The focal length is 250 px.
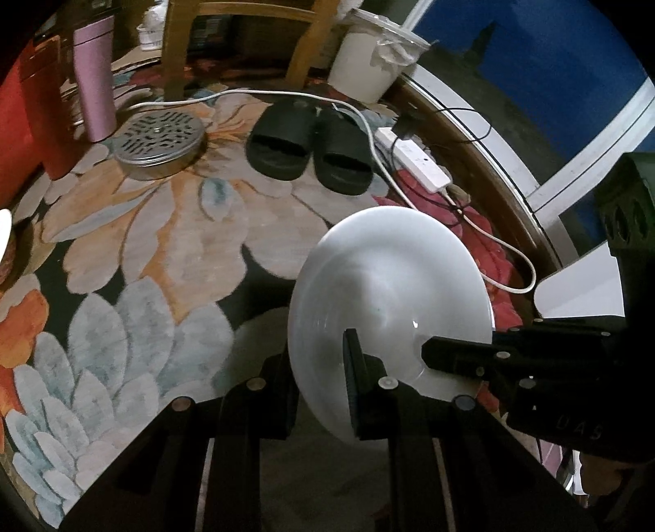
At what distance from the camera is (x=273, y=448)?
0.625 ft

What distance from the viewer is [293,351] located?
86 mm

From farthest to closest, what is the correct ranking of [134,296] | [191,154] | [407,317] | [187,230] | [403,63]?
[403,63] → [191,154] → [187,230] → [134,296] → [407,317]

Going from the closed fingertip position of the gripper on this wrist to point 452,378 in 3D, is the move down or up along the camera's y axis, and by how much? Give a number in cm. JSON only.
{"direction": "down", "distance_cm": 2.4}

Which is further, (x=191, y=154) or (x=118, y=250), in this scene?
(x=191, y=154)

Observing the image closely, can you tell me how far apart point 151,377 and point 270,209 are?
0.774 feet

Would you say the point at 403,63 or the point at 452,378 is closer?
the point at 452,378

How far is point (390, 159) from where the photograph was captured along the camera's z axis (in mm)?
458

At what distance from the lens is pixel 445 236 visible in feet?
0.376

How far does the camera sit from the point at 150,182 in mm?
255

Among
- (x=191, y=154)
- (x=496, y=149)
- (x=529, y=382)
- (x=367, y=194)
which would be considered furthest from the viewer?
(x=496, y=149)

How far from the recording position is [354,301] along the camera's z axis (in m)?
0.130

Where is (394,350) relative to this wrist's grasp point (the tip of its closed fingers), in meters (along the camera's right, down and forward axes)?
(0.039, 0.010, 0.006)

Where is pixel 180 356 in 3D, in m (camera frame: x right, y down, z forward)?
(-0.136, 0.078, 0.197)

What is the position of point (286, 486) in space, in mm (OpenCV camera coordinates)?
(-38, 205, 175)

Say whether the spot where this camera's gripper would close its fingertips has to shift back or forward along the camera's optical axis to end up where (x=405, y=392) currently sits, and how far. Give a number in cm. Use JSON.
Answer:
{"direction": "back", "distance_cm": 5.9}

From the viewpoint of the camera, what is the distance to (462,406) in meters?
0.063

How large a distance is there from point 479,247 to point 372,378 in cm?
48.4

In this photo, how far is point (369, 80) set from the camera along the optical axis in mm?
502

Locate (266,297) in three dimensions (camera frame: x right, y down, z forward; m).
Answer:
(-0.062, 0.025, 0.255)

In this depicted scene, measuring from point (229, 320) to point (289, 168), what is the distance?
211 mm

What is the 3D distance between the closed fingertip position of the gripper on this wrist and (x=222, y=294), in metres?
0.152

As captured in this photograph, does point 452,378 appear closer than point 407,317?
Yes

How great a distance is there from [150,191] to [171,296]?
0.484ft

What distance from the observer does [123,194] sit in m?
0.234

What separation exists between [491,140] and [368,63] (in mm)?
365

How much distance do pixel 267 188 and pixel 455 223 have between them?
360mm
